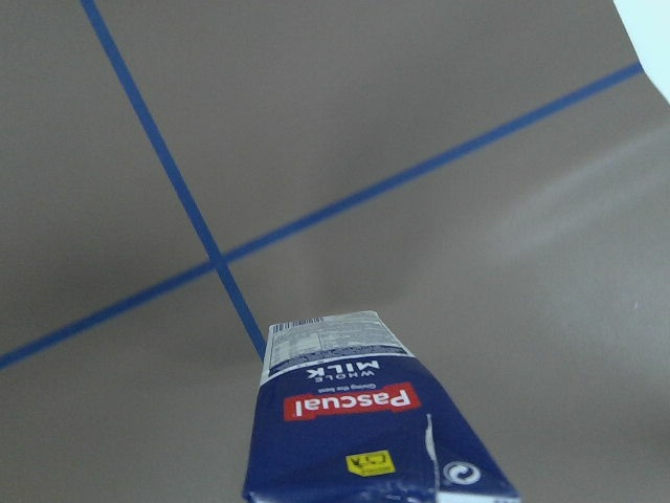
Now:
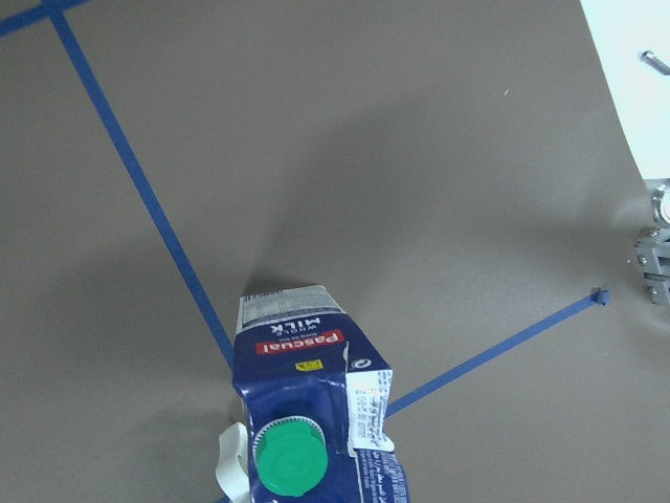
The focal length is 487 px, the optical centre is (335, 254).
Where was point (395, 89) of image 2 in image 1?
[559, 295]
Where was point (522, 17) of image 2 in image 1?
out of view
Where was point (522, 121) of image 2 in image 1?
out of view
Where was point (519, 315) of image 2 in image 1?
out of view
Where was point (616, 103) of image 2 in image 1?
out of view
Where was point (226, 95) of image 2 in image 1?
[398, 271]
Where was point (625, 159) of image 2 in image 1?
out of view
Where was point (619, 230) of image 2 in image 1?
out of view
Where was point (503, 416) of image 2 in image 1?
out of view
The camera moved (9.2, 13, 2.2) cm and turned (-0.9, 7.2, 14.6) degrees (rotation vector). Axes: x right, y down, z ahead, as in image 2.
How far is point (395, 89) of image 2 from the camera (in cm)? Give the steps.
Match in image 1: (559, 295)
Lens distortion: small
With the camera's turn undone = (559, 295) rotated by (0.9, -7.2, -14.6) degrees = (491, 238)
Shift in y = 238 - 89 = 149 px
Pixels from centre = 238 - 254 = -16 px
Depth = (focal length * move down - pixels from centre * move ahead) / shift = (487 * 13 - (-16) * 2.2) / 149 = (6331 - (-35.2)) / 149 = 6366.2 / 149 = 42.7 cm
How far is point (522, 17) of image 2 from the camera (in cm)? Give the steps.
Match in image 1: out of view, so can't triangulate
Depth by eye: about 45.2 cm
